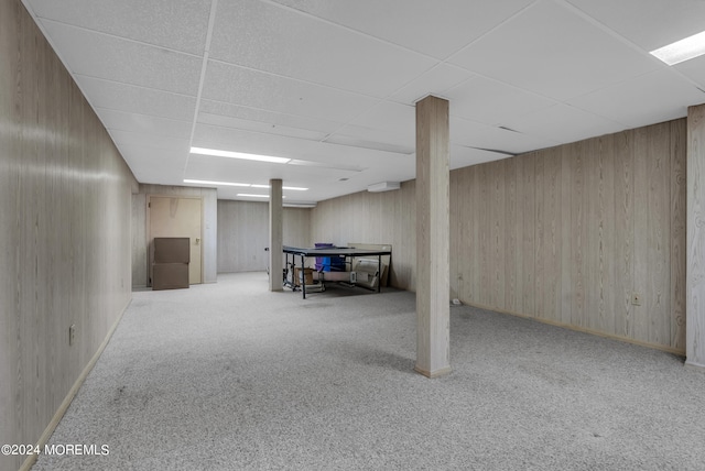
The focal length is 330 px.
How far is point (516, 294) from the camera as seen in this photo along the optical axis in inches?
184

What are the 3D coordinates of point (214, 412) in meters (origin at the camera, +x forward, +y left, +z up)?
(2.09, 0.87, -1.12)

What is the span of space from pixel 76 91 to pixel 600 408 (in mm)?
4282

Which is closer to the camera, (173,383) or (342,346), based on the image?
(173,383)

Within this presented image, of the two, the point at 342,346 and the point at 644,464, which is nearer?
the point at 644,464

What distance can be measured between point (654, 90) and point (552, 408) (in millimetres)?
2526

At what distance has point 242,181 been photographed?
22.2 feet

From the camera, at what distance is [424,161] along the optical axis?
2697 mm

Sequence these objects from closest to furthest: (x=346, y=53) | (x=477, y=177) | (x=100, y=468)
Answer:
(x=100, y=468)
(x=346, y=53)
(x=477, y=177)

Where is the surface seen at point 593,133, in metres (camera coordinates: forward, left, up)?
(3.67, -2.67, 1.13)

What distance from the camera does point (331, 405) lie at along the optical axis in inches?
85.8

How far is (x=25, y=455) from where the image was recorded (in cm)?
155

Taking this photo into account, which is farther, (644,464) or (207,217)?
(207,217)

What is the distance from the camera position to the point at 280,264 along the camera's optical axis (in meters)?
6.81

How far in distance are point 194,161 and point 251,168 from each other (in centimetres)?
91

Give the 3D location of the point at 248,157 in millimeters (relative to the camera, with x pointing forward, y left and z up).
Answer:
(4805, 1512, 1128)

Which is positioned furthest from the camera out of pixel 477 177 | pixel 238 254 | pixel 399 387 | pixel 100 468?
pixel 238 254

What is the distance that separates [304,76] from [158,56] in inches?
36.7

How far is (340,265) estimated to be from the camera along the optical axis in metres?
8.05

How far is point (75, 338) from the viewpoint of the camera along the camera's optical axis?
2.37 m

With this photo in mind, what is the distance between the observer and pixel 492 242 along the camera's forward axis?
501cm

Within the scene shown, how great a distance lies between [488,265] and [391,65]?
3.76 metres

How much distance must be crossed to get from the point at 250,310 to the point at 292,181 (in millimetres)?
3027
